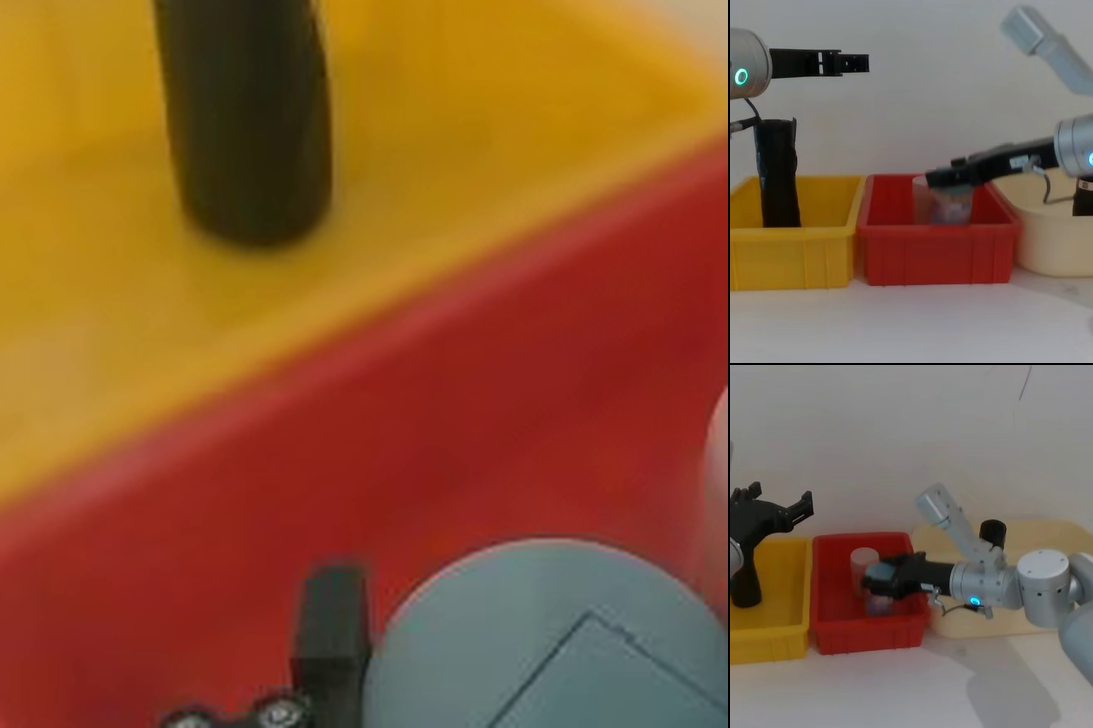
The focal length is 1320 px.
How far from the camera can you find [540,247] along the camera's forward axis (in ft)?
0.956

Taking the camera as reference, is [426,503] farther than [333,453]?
Yes

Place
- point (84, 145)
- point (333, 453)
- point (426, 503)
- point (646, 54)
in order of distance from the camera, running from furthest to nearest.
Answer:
1. point (84, 145)
2. point (646, 54)
3. point (426, 503)
4. point (333, 453)

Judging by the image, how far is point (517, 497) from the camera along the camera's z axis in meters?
0.327

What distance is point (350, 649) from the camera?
160mm

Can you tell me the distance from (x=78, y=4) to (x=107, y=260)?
0.076 m

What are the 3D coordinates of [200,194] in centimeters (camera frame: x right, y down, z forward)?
(-4.5, -4.8, 37.7)

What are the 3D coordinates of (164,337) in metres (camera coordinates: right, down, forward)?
(-0.053, -0.007, 0.364)

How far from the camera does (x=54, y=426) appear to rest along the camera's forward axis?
0.256m

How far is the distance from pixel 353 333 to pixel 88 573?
7.0cm

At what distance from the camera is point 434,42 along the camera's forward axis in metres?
0.422

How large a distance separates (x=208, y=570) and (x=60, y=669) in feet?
0.111

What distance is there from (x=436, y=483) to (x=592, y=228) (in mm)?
71

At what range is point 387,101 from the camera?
1.437 feet

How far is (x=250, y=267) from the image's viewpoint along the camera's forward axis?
1.262 ft

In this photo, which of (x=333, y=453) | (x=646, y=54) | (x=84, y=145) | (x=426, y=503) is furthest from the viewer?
(x=84, y=145)

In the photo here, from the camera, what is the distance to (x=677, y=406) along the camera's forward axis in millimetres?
347

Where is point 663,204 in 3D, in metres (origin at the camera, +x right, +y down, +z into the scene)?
(0.070, -0.038, 0.303)

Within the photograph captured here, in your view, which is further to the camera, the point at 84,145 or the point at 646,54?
the point at 84,145

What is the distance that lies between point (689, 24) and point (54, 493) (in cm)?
27.4

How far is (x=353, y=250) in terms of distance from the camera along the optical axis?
0.388 meters

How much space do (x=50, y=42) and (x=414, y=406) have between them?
176 millimetres
